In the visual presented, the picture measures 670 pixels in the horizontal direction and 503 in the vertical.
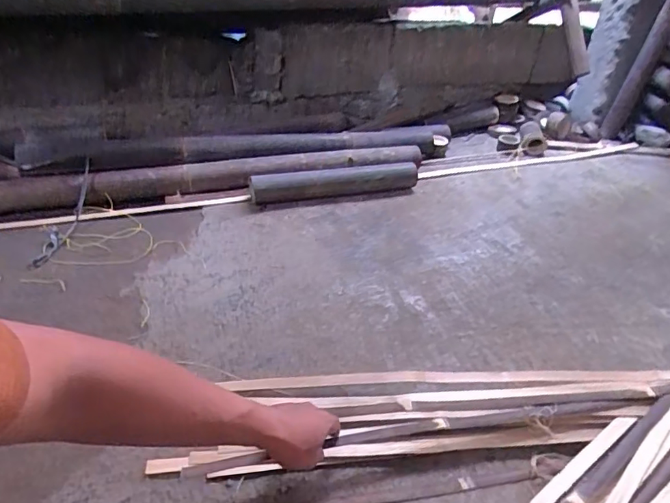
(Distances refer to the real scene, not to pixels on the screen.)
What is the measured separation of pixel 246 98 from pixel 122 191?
458 millimetres

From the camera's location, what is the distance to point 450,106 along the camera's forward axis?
1.740 meters

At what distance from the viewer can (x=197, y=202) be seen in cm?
128.6

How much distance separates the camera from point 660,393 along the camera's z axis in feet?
2.663

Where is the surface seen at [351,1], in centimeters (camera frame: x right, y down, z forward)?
(4.6, -68.9, 141.3)

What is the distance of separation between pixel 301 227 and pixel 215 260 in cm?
21.7

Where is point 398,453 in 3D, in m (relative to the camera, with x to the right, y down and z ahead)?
(0.090, 0.286, 0.728)

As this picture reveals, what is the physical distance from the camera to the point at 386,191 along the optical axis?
1.383 meters

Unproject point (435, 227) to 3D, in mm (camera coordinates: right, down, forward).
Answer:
(246, -58, 1260)

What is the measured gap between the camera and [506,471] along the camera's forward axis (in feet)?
2.386

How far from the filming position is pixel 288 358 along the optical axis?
0.873 metres

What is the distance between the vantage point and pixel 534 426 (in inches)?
29.90

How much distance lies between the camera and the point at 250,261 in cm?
109.7

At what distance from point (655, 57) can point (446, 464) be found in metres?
1.666

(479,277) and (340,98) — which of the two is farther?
(340,98)

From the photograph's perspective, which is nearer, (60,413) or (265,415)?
(60,413)

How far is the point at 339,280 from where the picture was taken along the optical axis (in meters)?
1.065

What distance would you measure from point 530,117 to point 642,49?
404mm

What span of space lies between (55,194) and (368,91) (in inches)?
36.86

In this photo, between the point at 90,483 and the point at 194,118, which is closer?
the point at 90,483

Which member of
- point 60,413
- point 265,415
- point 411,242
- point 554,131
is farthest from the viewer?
point 554,131

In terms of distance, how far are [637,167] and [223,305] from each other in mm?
1412

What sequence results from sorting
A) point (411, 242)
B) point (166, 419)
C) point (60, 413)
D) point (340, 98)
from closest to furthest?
point (60, 413) → point (166, 419) → point (411, 242) → point (340, 98)
